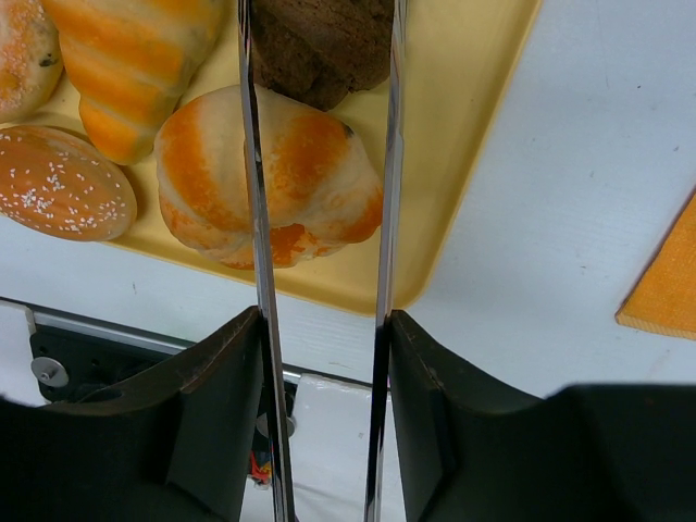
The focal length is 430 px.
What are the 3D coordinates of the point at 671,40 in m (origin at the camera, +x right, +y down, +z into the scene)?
(0.148, -0.102, 0.190)

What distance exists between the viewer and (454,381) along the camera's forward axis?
0.082 metres

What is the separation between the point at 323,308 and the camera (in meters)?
0.277

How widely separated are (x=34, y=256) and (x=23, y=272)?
1.9cm

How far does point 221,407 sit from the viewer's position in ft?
0.312

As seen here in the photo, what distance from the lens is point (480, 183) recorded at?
0.748 feet

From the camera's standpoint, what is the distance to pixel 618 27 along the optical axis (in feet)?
0.623

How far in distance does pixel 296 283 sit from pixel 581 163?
0.173 metres

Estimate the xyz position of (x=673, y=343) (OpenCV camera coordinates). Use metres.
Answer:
(0.203, 0.046, 0.259)

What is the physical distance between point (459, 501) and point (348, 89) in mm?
176

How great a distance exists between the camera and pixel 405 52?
0.199 m

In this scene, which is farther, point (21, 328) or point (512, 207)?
point (21, 328)

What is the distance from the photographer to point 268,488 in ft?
1.185

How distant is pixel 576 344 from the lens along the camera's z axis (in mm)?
266

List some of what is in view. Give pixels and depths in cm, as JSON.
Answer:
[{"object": "bread", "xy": [321, 44], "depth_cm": 16.2}, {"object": "yellow tray", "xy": [457, 163], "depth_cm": 22.3}, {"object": "ridged croissant", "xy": [131, 65], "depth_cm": 18.2}, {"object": "sesame bun", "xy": [60, 185], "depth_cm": 21.0}, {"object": "striped round bun", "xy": [314, 174], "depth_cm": 17.4}]

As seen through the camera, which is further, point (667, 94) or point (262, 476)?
point (262, 476)

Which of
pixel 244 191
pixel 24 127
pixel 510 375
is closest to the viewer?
pixel 244 191
